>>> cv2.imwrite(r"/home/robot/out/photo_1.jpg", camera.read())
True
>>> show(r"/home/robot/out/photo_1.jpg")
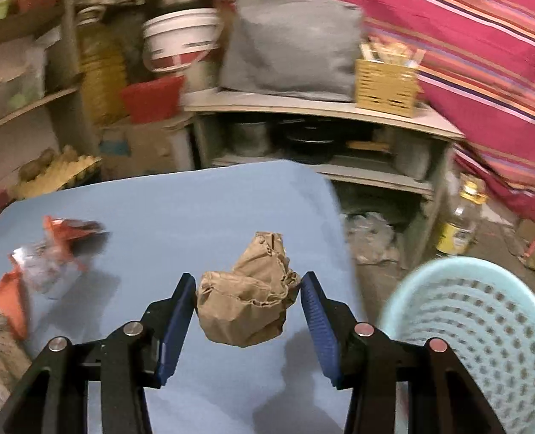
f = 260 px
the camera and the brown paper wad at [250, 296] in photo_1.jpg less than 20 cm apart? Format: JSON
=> {"estimate": true}
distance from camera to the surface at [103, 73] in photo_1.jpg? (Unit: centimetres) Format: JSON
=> {"estimate_cm": 71.5}
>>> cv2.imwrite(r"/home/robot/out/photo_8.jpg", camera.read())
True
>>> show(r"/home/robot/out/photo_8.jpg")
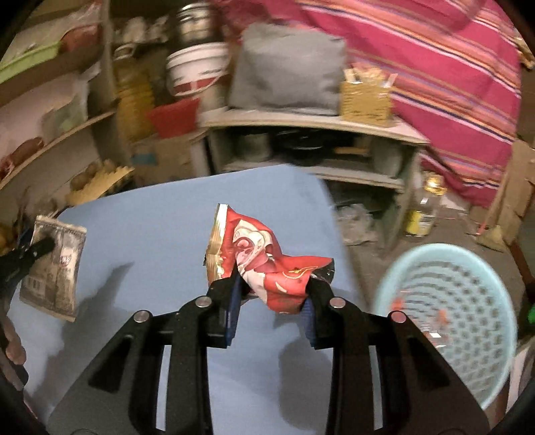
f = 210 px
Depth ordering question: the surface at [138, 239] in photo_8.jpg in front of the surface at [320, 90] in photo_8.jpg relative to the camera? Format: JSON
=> {"estimate": true}
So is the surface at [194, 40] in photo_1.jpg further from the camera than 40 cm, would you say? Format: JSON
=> {"estimate": true}
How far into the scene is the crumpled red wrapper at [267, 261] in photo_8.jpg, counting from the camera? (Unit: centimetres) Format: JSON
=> {"estimate_cm": 10.3}
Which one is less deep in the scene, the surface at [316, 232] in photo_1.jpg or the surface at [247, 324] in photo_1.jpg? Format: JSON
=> {"estimate": "surface at [247, 324] in photo_1.jpg"}
